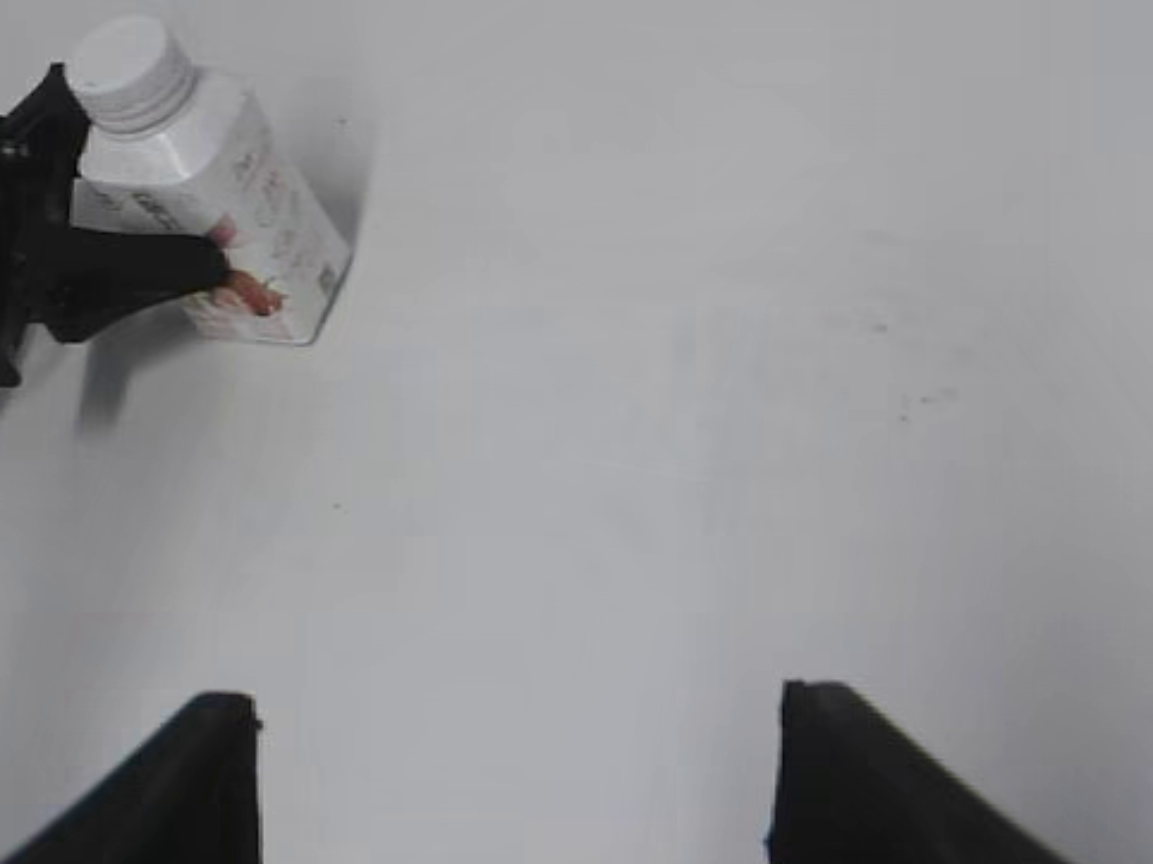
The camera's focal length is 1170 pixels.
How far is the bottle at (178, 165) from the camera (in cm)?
44.3
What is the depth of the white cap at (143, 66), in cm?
39.3
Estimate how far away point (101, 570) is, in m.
0.468
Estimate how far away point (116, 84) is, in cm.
39.9
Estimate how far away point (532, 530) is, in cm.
42.2
